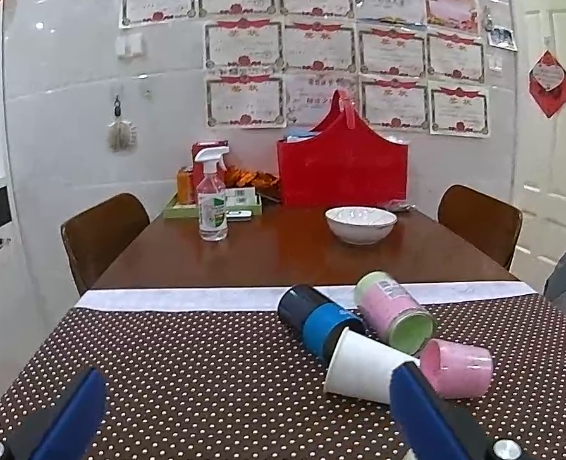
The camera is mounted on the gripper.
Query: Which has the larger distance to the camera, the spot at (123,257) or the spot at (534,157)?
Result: the spot at (534,157)
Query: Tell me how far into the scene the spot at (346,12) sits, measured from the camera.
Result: roughly 126.9 cm
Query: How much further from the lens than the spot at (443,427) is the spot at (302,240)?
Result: roughly 84.2 cm
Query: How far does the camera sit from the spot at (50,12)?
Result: roughly 115.9 cm
